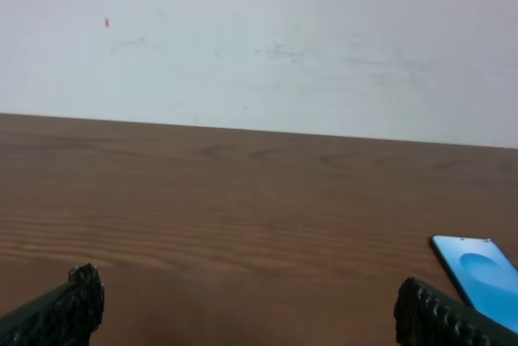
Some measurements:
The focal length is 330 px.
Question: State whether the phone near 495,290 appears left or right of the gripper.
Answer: The phone near 495,290 is positioned to the gripper's right.

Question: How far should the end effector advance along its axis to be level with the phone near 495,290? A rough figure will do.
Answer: Only counting the approach direction, the phone near 495,290 is forward of the fingertip plane by 168 mm.

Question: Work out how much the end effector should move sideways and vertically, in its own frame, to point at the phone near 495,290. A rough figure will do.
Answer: The alignment correction needed for the phone near 495,290 in the gripper frame is 243 mm right and 163 mm down.

